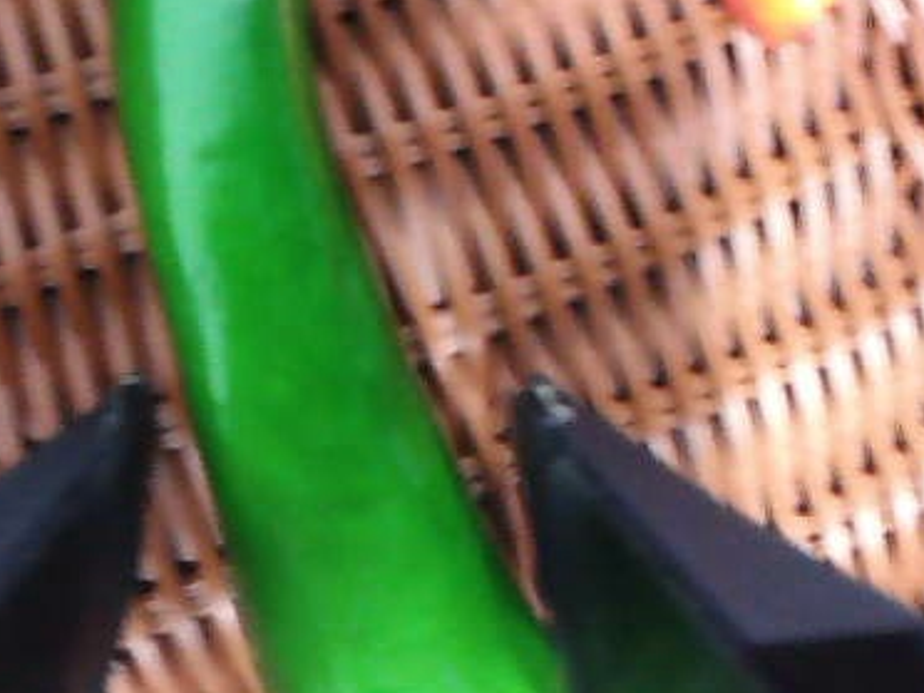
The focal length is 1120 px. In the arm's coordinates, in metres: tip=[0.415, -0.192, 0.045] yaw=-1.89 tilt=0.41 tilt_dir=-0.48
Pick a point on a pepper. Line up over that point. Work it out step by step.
Pepper: at (271, 237)
Spot straight below the gripper: (345, 458)
Offset right in the image ≈ -0.008 m
Offset up in the image ≈ 0.025 m
Image right, in the arm's axes = (cos(yaw), sin(yaw)) = (cos(-1.89), sin(-1.89)) = (-0.314, -0.949)
Image up, in the arm's axes = (-sin(yaw), cos(yaw)) = (0.949, -0.314)
Move = offset right × image right + offset up × image up = -0.008 × (-0.314, -0.949) + 0.025 × (0.949, -0.314) = (0.026, 0.000) m
New position = tip + move = (0.415, -0.192) + (0.026, 0.000) = (0.441, -0.192) m
Length of the move = √(0.026² + 0.000²) = 0.026 m
Lined up before moving (within 0.02 m)? 0.026 ≥ 0.02, so no
